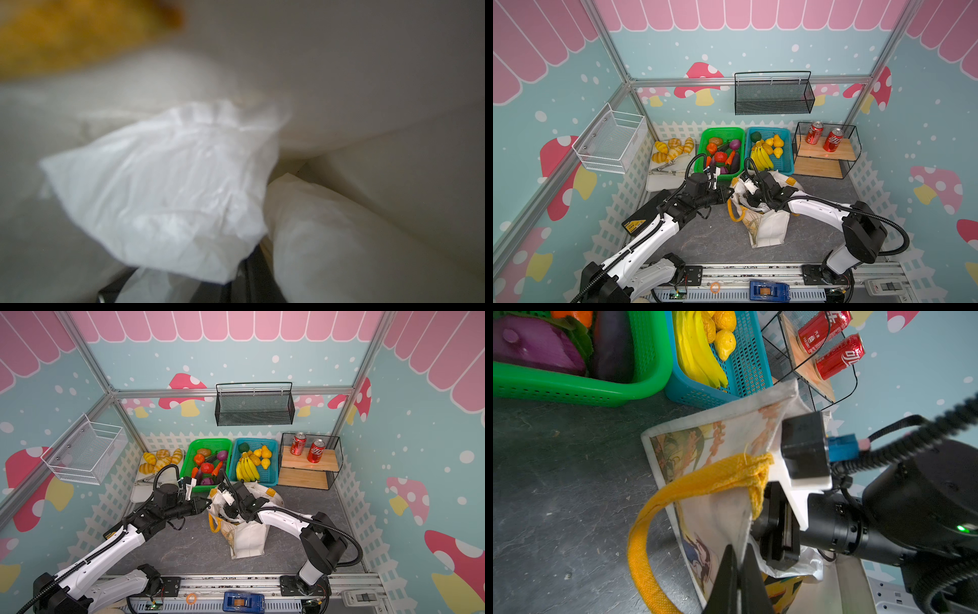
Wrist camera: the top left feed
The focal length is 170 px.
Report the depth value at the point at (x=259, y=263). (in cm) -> 6.9 centimeters
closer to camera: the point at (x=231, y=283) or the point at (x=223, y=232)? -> the point at (x=231, y=283)
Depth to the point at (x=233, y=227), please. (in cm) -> 8.6 centimeters
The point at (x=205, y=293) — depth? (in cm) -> 5.7 centimeters
